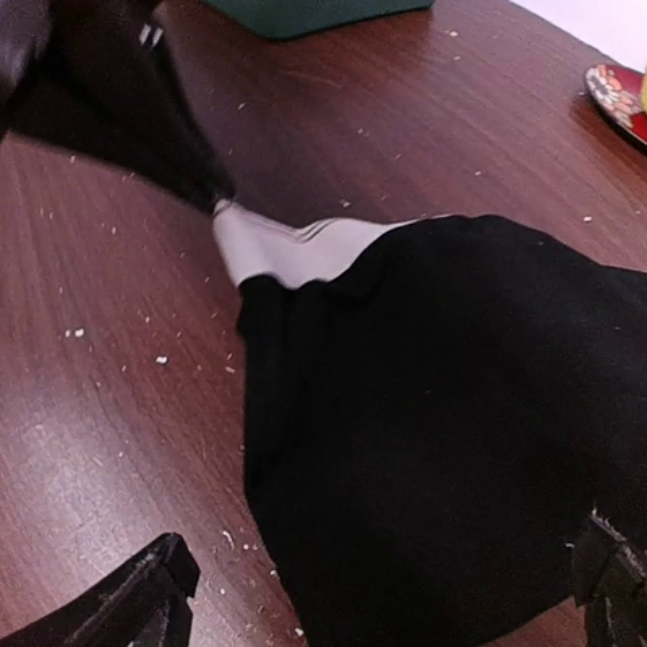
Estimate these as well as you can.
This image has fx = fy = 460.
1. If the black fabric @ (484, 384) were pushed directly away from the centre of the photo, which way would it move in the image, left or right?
right
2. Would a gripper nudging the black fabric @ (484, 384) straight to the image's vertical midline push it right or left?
left
